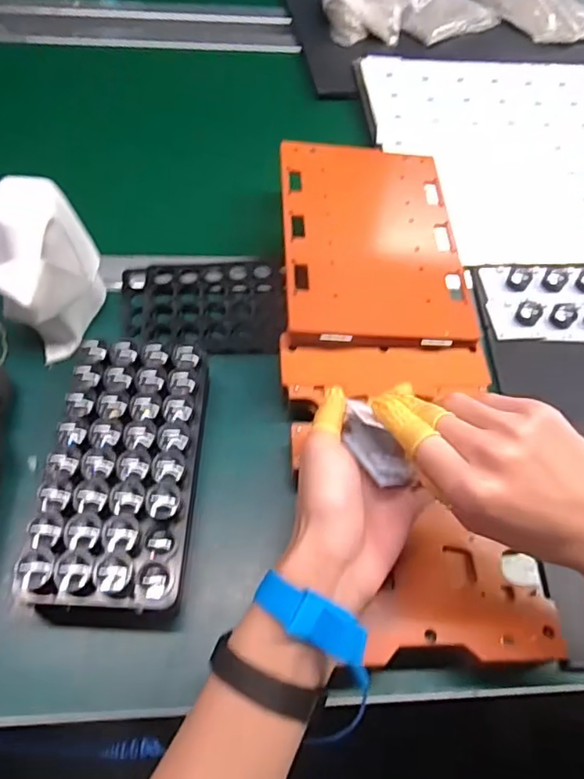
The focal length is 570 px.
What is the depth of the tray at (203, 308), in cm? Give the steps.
Endpoints: (122, 310), (285, 307)
Physical size ≈ 15.0 cm
Apparent size = √((285 - 122)² + (310 - 307)²) = 163 px
Depth = focal length · physical size / apparent size = 570 · 15.0 / 163 = 52.5 cm
